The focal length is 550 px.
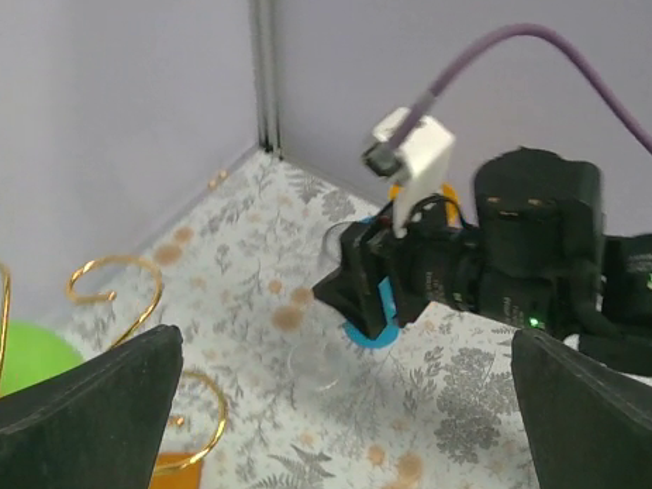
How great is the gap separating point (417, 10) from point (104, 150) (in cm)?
41.7

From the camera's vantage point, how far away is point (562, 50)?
59.8 centimetres

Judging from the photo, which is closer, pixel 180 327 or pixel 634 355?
pixel 634 355

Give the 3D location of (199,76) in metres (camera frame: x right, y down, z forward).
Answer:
(-0.172, -0.228, 0.766)

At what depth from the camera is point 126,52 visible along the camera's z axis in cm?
64.4

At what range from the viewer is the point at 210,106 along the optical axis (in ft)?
2.67

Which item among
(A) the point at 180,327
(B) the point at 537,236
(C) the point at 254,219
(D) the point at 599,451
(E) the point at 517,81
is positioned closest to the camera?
(D) the point at 599,451

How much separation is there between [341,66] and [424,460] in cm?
54.2

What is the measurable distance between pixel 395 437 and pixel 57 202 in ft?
1.56

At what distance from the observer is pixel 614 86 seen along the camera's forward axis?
1.949 feet

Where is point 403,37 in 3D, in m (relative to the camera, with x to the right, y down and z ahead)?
(0.100, -0.266, 0.709)

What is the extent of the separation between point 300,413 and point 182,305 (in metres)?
0.22

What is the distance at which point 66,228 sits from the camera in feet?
2.23

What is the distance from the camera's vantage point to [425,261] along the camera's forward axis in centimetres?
38.3

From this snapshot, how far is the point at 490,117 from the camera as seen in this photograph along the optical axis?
709mm

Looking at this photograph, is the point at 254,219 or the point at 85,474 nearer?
the point at 85,474

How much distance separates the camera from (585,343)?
322 millimetres

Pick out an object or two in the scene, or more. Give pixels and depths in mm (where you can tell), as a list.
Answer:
- green glass (16, 353)
- gold scrolls (158, 295): 711 mm
